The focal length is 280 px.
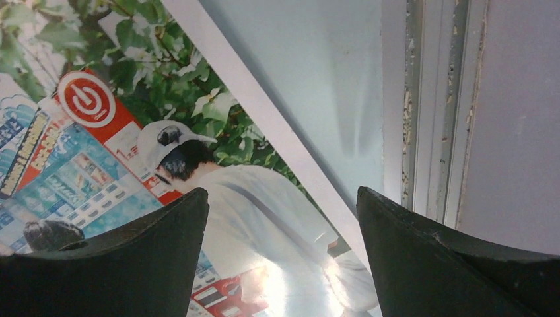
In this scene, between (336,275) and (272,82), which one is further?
(336,275)

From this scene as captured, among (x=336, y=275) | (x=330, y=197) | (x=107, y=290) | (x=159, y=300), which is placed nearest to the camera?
(x=107, y=290)

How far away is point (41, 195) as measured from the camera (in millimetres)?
169

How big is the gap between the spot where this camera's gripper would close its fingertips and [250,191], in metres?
0.03

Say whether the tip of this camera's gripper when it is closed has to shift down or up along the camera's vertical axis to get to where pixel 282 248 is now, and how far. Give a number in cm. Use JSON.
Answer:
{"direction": "down", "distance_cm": 4.1}

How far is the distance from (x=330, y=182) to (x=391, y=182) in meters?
0.04

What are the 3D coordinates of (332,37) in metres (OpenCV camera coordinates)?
(0.024, -0.058, 0.134)

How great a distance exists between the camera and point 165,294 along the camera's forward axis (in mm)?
95

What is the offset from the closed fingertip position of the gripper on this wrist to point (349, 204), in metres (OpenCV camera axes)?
(0.042, 0.010, 0.025)

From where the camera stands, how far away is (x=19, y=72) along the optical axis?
0.458ft

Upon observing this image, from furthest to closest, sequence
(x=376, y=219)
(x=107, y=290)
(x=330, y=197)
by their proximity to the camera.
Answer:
(x=330, y=197) > (x=376, y=219) > (x=107, y=290)

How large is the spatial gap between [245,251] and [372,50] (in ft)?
0.46

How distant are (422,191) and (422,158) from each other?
0.03 metres

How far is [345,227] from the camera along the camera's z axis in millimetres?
178

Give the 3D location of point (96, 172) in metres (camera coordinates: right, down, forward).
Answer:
(-0.107, 0.007, 0.162)

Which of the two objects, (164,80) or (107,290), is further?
(164,80)

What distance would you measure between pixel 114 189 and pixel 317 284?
145mm

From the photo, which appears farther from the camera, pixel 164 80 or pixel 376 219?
pixel 164 80

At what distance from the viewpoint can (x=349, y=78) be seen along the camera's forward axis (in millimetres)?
143

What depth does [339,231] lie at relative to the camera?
17.9 centimetres

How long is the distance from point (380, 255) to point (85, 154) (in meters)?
0.16

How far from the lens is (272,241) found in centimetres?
18.3

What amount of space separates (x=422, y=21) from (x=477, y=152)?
115 mm

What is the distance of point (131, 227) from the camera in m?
0.09

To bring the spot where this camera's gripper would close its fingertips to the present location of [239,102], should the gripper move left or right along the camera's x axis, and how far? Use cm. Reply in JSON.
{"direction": "left", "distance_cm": 2.1}

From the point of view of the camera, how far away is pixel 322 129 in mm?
154

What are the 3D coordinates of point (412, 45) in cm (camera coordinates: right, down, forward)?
(6.5, -5.7, 14.2)
